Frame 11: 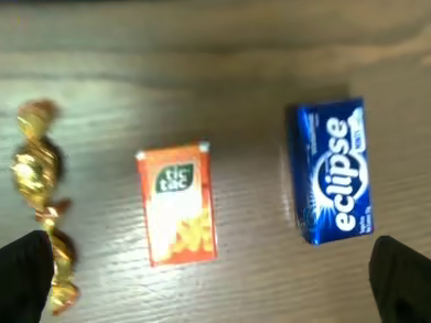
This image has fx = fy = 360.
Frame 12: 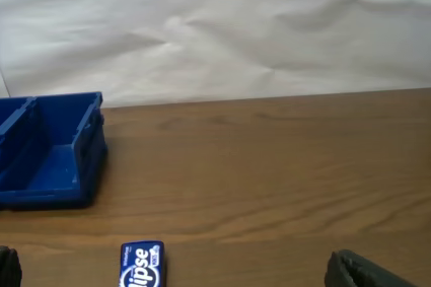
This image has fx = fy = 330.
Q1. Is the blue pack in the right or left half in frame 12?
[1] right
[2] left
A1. 2

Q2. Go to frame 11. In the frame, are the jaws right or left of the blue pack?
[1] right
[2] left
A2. 2

